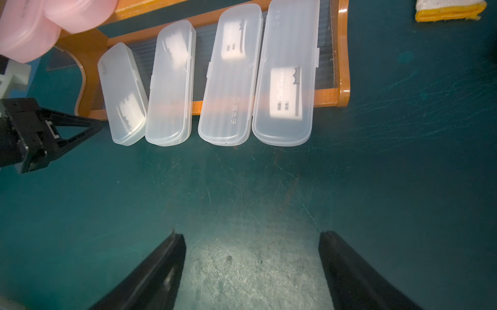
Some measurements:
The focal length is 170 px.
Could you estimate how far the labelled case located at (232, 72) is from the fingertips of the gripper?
~23.9 cm
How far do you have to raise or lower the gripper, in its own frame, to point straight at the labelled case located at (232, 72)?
7.0 cm up
